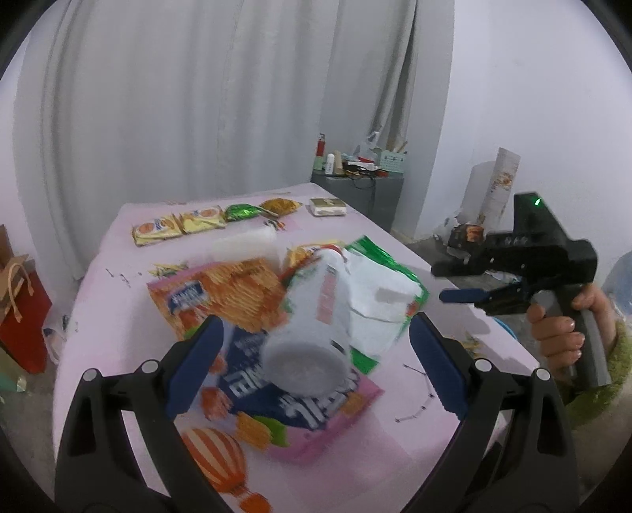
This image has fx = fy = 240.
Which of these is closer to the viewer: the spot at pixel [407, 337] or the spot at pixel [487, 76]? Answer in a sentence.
The spot at pixel [407, 337] and the spot at pixel [487, 76] differ in depth, and the closer of them is the spot at pixel [407, 337].
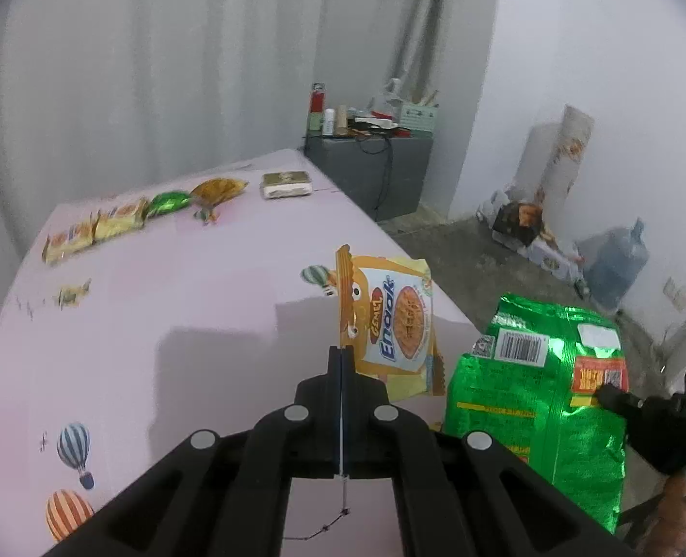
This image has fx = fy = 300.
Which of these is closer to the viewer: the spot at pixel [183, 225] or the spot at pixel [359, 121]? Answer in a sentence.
The spot at pixel [183, 225] and the spot at pixel [359, 121] differ in depth, and the closer of them is the spot at pixel [183, 225].
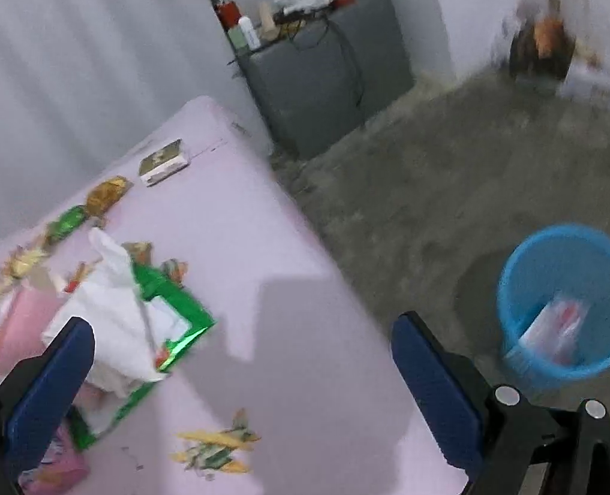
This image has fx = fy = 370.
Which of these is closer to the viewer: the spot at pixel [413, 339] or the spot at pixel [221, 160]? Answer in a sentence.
The spot at pixel [413, 339] and the spot at pixel [221, 160] differ in depth, and the closer of them is the spot at pixel [413, 339].
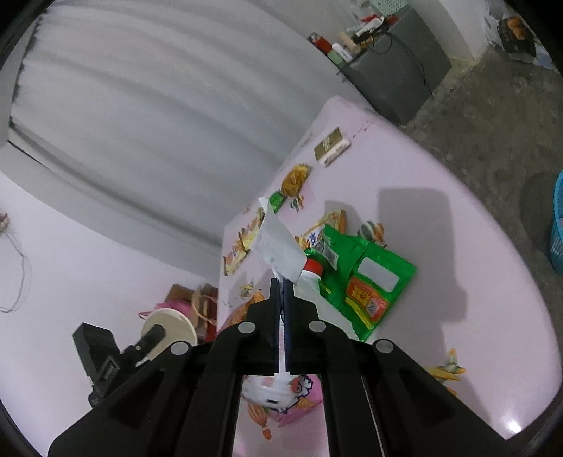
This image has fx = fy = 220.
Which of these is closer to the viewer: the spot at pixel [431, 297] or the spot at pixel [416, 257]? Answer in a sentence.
The spot at pixel [431, 297] and the spot at pixel [416, 257] differ in depth, and the closer of them is the spot at pixel [431, 297].
